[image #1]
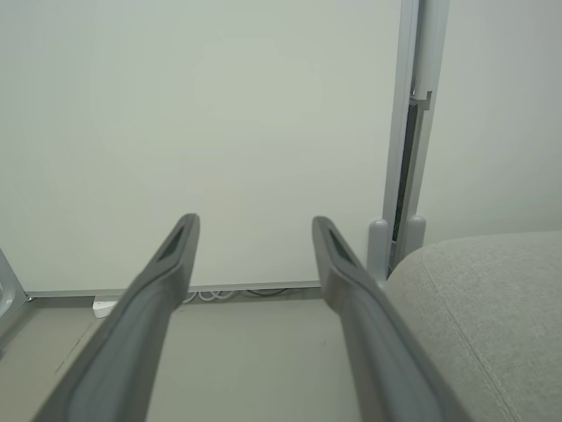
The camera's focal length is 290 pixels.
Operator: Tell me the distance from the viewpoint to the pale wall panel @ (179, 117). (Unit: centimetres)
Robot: 53.1
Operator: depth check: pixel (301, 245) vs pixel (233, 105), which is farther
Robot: pixel (301, 245)
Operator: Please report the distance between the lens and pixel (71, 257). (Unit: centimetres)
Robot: 66.7
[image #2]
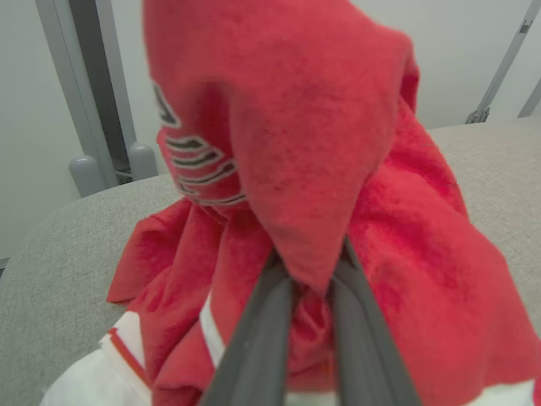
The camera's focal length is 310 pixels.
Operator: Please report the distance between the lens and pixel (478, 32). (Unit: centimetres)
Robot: 71.3
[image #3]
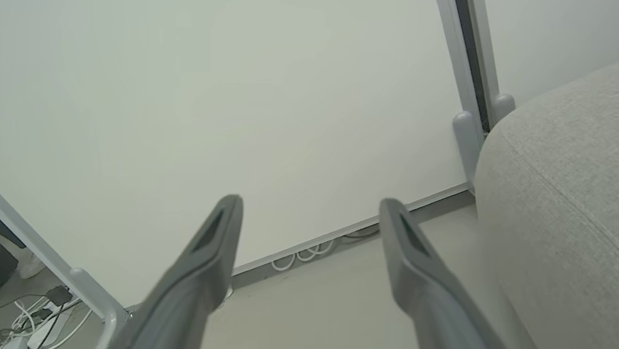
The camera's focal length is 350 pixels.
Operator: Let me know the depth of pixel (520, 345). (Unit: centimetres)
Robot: 50.2
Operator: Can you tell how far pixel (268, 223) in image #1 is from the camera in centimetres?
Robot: 64.3
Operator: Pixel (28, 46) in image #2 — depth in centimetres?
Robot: 39.3
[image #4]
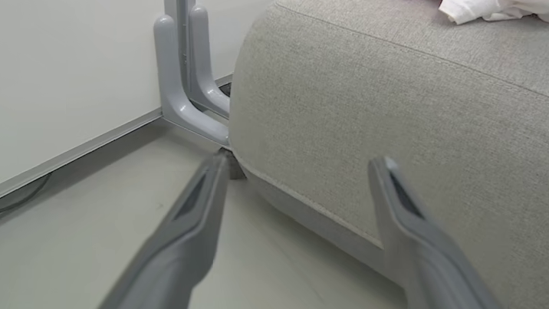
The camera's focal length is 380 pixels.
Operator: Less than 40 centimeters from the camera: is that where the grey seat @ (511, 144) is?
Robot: yes
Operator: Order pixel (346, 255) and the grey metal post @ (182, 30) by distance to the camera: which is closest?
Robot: pixel (346, 255)
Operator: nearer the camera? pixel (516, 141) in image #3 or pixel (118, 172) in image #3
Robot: pixel (516, 141) in image #3
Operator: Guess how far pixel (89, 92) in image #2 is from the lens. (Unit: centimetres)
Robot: 45.8
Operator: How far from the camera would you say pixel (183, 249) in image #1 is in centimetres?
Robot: 8.8
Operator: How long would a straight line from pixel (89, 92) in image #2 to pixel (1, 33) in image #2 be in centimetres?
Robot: 10.7
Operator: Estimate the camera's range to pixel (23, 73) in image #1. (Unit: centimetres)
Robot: 48.0
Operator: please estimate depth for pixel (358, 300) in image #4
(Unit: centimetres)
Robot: 50.0
